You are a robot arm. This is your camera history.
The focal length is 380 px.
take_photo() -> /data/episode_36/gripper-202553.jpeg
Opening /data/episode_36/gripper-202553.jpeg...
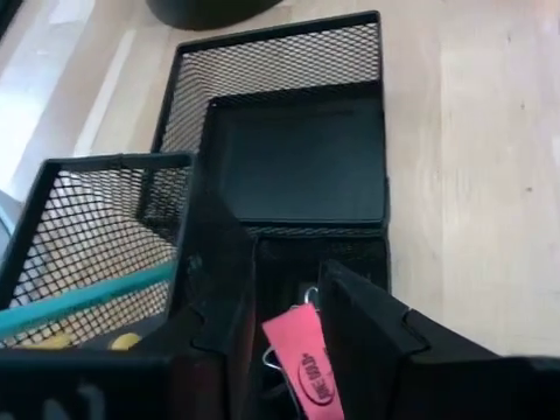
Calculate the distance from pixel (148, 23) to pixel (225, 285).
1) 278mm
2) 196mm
1) 278mm
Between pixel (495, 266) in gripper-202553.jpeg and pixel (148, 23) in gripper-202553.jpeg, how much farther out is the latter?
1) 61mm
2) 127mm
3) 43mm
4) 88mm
2) 127mm
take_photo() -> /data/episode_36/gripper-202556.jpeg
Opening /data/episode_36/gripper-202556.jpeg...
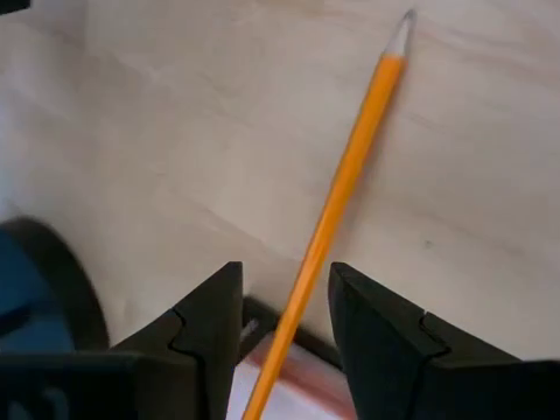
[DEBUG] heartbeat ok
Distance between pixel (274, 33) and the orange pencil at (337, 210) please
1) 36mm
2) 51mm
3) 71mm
3) 71mm
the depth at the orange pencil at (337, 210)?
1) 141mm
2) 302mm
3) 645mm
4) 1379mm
1) 141mm
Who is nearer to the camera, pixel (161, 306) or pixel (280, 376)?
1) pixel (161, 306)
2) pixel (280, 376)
2) pixel (280, 376)
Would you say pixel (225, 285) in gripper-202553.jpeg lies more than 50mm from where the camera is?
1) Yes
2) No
1) Yes
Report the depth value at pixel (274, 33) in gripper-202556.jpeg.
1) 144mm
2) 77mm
1) 144mm
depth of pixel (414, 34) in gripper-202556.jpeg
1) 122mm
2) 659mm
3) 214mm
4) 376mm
1) 122mm
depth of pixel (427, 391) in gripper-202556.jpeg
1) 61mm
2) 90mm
1) 61mm
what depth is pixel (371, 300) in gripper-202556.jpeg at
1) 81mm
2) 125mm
1) 81mm
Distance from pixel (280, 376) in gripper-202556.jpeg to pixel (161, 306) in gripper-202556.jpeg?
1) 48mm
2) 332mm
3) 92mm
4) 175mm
3) 92mm
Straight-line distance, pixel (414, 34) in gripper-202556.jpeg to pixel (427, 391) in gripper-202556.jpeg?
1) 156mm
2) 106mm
2) 106mm
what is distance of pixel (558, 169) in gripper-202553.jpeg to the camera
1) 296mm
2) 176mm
2) 176mm
